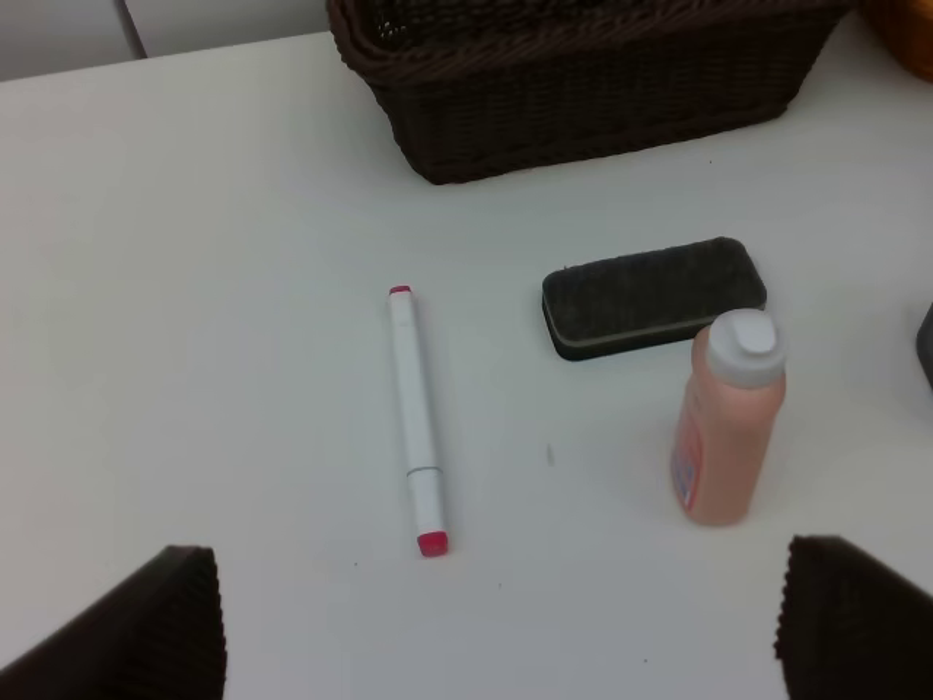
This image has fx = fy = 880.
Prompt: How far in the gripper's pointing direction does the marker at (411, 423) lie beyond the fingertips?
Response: 10.6 inches ahead.

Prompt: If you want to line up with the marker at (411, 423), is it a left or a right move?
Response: The answer is left.

